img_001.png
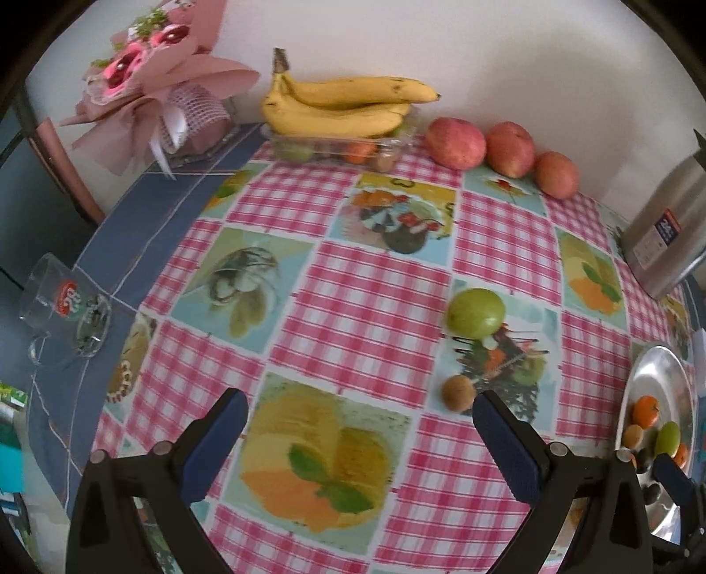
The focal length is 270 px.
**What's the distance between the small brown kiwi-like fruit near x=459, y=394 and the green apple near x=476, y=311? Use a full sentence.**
The green apple near x=476, y=311 lies at a distance from the small brown kiwi-like fruit near x=459, y=394 of about 0.06 m.

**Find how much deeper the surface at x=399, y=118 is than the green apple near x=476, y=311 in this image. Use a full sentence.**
Relative to the camera, the surface at x=399, y=118 is deeper than the green apple near x=476, y=311 by 0.07 m.

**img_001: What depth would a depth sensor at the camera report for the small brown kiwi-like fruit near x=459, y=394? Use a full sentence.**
The depth of the small brown kiwi-like fruit near x=459, y=394 is 0.17 m.

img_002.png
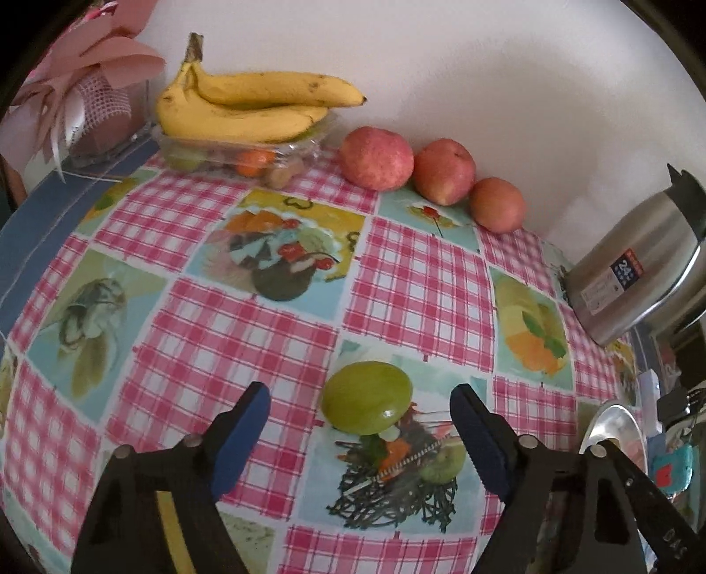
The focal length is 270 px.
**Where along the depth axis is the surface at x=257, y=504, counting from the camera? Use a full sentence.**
The depth at the surface at x=257, y=504 is 0.11 m.

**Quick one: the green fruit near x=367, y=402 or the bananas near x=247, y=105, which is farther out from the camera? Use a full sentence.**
Between the green fruit near x=367, y=402 and the bananas near x=247, y=105, the one that lies farther from the camera is the bananas.

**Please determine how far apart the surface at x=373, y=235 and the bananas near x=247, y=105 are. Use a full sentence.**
The distance of the surface at x=373, y=235 from the bananas near x=247, y=105 is about 0.19 m.

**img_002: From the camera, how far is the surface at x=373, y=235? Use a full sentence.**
The depth of the surface at x=373, y=235 is 0.23 m.

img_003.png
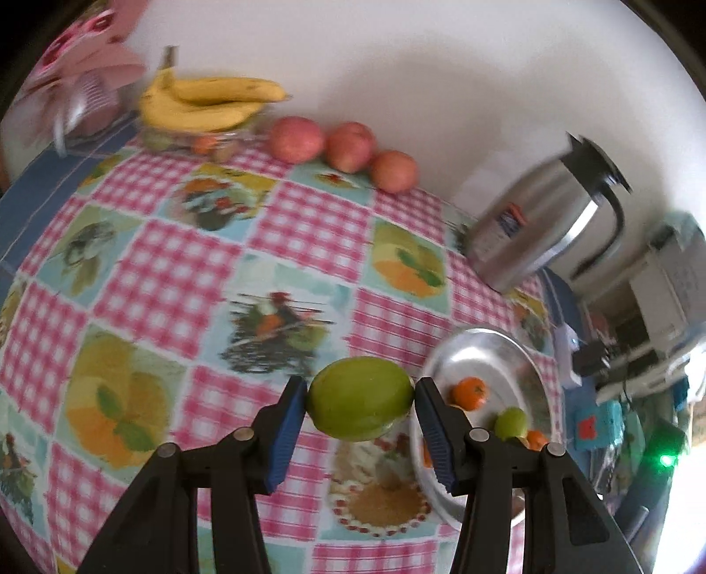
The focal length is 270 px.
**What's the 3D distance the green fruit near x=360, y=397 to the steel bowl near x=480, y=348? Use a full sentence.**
The Euclidean distance from the green fruit near x=360, y=397 to the steel bowl near x=480, y=348 measures 0.24 m.

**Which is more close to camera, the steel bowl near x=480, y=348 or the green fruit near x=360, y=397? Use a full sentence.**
Between the steel bowl near x=480, y=348 and the green fruit near x=360, y=397, the one more in the foreground is the green fruit.

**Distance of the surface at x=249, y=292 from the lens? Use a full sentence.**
Along the camera's viewing axis, the surface at x=249, y=292 is 0.23 m out.

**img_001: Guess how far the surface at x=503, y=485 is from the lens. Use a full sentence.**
In camera coordinates, the surface at x=503, y=485 has a depth of 0.15 m.

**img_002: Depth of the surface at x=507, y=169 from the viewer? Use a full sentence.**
The depth of the surface at x=507, y=169 is 0.28 m.

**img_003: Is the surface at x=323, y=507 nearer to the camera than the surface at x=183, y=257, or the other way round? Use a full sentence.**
Of the surface at x=323, y=507 and the surface at x=183, y=257, the one nearer the lens is the surface at x=323, y=507.

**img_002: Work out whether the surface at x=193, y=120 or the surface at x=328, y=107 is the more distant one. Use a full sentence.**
Between the surface at x=193, y=120 and the surface at x=328, y=107, the more distant from the lens is the surface at x=328, y=107.

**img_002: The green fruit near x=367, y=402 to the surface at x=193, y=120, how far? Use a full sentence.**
distance from the green fruit near x=367, y=402 to the surface at x=193, y=120 is roughly 0.27 m

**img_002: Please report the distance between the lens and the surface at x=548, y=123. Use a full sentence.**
The z-distance from the camera to the surface at x=548, y=123 is 0.21 m.

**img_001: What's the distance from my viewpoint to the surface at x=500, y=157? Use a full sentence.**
Relative to the camera, the surface at x=500, y=157 sits at a depth of 0.28 m.

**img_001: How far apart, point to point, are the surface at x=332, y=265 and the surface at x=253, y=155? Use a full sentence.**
The 3D distance between the surface at x=332, y=265 and the surface at x=253, y=155 comes to 0.25 m.

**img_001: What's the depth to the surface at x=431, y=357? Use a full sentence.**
The depth at the surface at x=431, y=357 is 0.20 m.

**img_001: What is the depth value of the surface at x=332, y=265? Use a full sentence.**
The surface at x=332, y=265 lies at roughly 0.24 m from the camera.

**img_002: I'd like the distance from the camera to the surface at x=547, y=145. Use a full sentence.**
The surface at x=547, y=145 lies at roughly 0.24 m from the camera.

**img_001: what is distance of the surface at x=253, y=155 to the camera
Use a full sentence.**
The surface at x=253, y=155 is at a depth of 0.33 m.

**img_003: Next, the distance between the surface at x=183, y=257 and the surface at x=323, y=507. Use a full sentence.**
Measured in 3D, the distance from the surface at x=183, y=257 to the surface at x=323, y=507 is 0.26 m.

